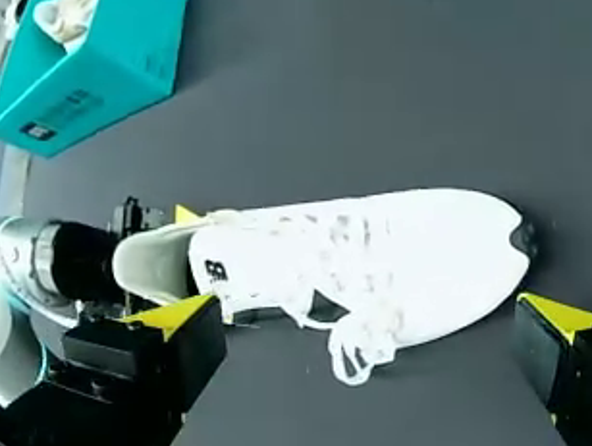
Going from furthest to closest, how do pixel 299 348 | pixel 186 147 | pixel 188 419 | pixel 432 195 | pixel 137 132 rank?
pixel 137 132
pixel 186 147
pixel 188 419
pixel 299 348
pixel 432 195

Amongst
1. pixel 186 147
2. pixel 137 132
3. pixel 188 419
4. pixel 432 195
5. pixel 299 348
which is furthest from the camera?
pixel 137 132

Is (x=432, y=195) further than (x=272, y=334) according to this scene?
No

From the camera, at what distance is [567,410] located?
0.069 metres

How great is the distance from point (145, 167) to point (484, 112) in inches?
15.07

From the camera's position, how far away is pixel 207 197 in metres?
0.407

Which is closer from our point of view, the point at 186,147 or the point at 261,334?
the point at 261,334

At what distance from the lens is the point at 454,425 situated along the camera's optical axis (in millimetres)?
258

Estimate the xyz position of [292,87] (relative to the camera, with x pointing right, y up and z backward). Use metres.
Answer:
(-0.006, 0.127, -0.371)

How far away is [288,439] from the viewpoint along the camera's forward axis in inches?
12.88

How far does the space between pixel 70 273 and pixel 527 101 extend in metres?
0.397

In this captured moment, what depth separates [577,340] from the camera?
0.067 m

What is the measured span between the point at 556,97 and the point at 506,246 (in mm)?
133

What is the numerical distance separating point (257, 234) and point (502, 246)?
143 mm

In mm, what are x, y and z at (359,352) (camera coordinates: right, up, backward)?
(38, -84, -251)

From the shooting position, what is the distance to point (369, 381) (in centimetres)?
29.7

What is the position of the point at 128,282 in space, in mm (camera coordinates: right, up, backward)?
(-126, -48, -285)

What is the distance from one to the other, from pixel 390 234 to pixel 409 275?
26 mm

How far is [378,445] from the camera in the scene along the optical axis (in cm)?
28.6

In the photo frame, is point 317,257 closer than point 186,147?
Yes

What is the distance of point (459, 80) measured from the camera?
28.7cm

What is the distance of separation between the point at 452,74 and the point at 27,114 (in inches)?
21.76

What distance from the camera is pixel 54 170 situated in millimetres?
620
